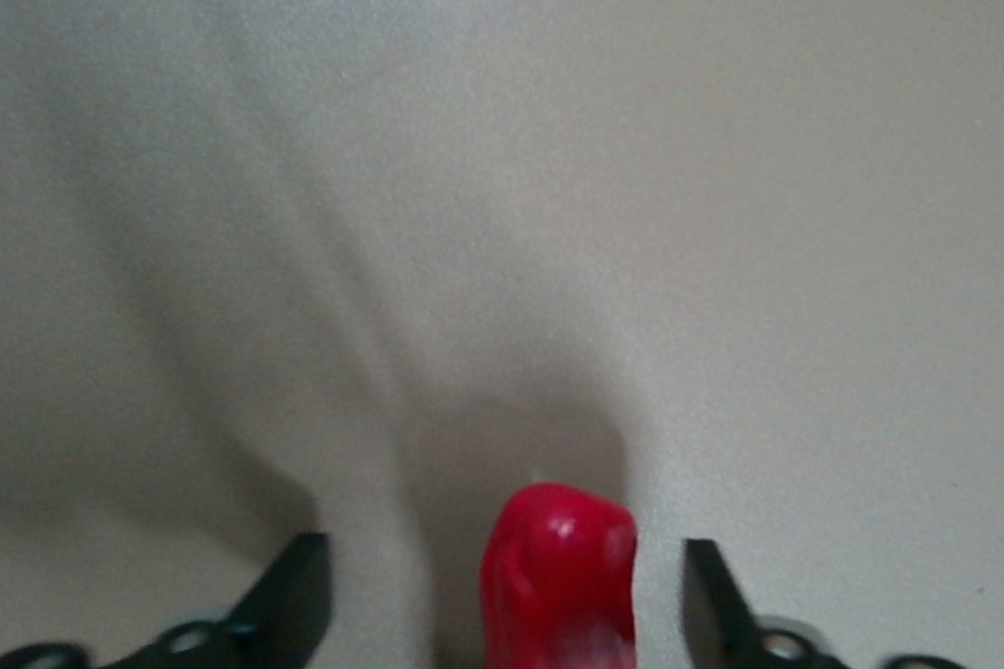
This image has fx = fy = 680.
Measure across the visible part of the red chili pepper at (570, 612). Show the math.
Real size ≈ 2.9 cm
Edge pixels: (483, 612), (632, 612)
Size in the image = 632 − 483 = 149 px
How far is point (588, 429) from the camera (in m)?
0.163
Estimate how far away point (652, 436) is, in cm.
16.7
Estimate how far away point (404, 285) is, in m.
0.150
